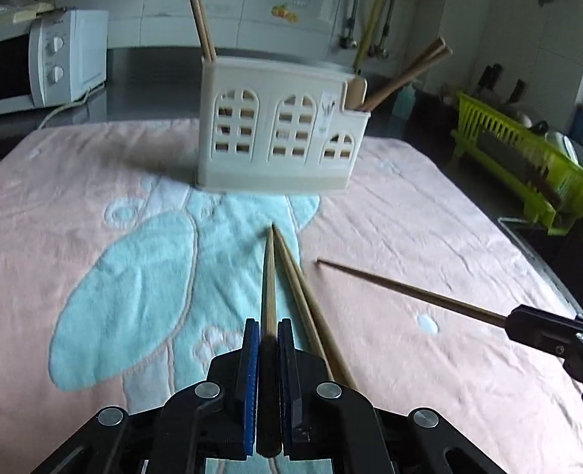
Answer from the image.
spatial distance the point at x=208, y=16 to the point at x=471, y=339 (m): 1.102
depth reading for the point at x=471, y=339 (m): 0.242
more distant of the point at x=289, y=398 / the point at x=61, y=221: point at x=61, y=221
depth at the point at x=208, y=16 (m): 0.831
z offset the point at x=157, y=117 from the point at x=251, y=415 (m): 0.484
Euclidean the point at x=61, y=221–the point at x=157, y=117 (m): 0.381
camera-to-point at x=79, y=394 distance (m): 0.140
